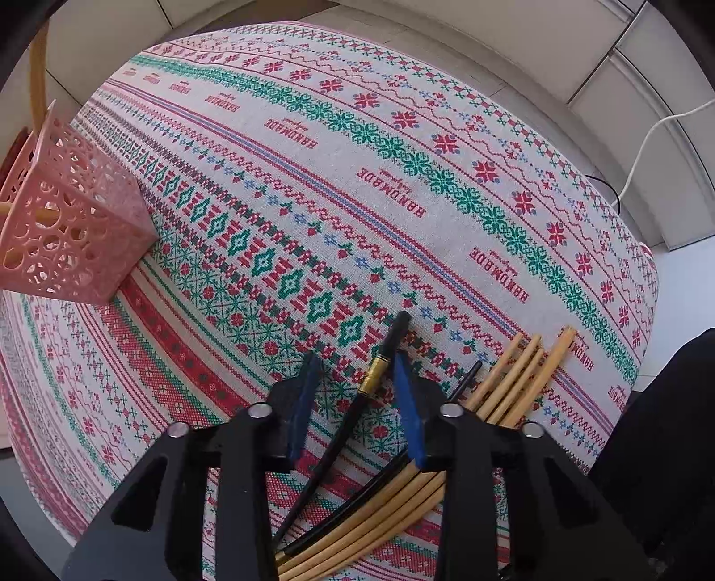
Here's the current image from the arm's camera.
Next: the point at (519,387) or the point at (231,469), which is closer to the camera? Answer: point at (231,469)
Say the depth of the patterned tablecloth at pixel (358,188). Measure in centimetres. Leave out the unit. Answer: 13.1
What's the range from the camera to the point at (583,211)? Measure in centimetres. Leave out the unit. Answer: 12.9
